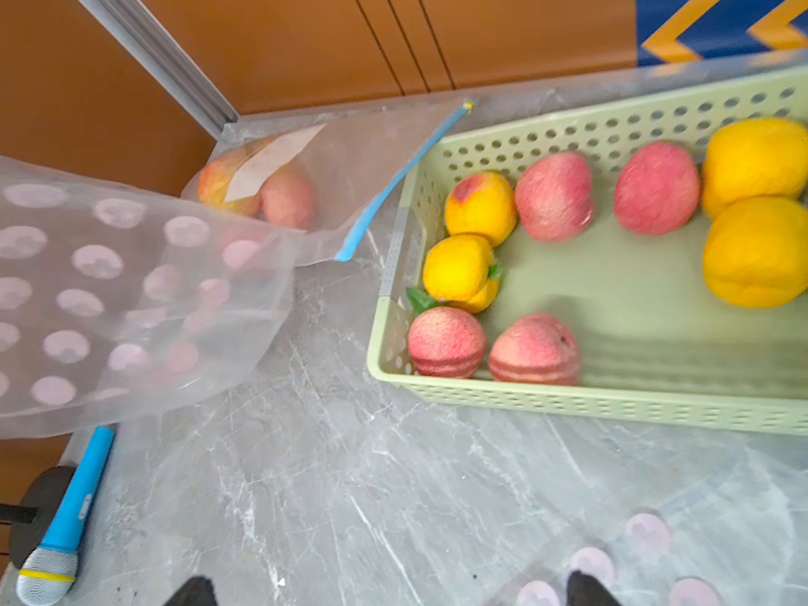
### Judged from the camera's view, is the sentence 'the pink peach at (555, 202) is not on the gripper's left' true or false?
True.

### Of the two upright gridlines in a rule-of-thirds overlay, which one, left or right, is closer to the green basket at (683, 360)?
Right.

